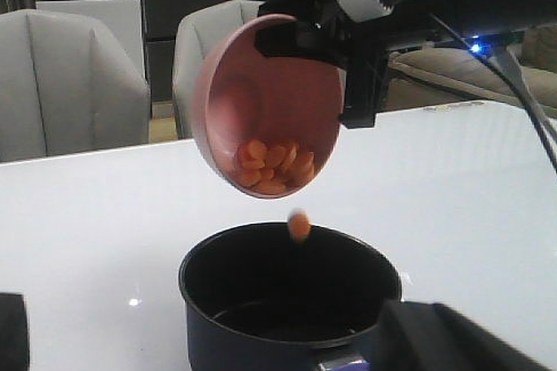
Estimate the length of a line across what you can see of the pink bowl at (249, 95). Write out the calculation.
Real size ≈ 12.8 cm
Opposite edges: (214, 46), (318, 170)
Apparent size = √((318 - 214)² + (170 - 46)²) = 162 px
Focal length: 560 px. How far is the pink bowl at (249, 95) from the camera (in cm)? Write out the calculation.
Distance = focal length · real size / apparent size = 560 · 12.8 / 162 = 44.2 cm
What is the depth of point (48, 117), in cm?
134.7
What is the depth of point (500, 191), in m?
0.77
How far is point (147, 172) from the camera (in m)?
0.85
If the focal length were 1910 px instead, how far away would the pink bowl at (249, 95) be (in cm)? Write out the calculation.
Distance = focal length · real size / apparent size = 1910 · 12.8 / 162 = 150.9 cm
